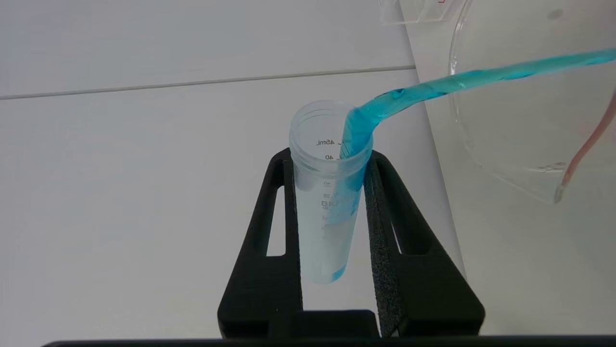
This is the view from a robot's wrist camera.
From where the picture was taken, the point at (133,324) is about 323 mm away.
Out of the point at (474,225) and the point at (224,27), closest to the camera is the point at (474,225).
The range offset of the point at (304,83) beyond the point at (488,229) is 97 mm.
